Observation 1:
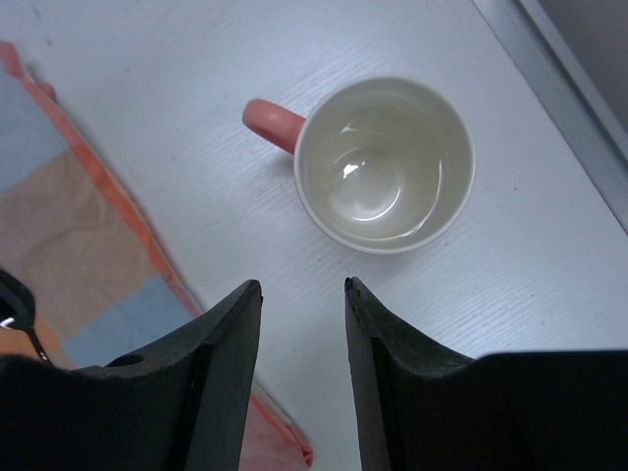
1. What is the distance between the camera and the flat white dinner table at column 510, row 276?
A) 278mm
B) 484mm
A
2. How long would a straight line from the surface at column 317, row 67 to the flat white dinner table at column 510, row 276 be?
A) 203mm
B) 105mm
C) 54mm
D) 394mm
A
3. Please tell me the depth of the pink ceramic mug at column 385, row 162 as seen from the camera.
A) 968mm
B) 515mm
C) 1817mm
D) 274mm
D
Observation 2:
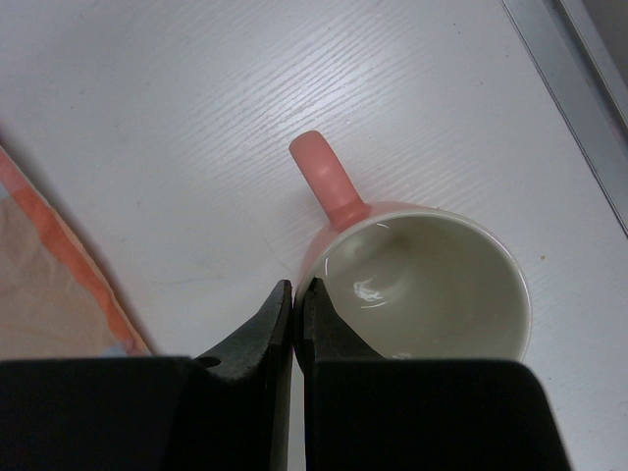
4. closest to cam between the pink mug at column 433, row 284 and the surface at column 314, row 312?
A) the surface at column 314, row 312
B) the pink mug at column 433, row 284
A
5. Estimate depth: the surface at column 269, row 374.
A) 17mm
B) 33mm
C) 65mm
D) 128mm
C
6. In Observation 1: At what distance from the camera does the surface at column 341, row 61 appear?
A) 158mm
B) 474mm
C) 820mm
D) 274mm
D
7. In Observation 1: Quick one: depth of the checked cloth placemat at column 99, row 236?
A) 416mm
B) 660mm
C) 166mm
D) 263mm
D
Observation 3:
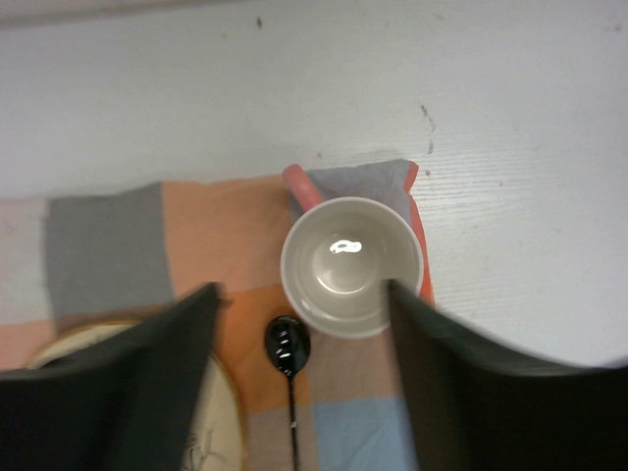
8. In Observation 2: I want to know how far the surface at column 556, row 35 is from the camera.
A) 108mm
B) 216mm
B
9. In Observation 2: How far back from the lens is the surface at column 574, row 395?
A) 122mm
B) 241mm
B
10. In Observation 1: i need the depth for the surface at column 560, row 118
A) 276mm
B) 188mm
A
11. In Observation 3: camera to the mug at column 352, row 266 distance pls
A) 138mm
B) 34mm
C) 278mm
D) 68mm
C
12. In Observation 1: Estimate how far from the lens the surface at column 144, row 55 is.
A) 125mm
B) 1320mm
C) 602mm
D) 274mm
D
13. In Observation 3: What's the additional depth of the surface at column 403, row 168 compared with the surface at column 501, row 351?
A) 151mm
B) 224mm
B
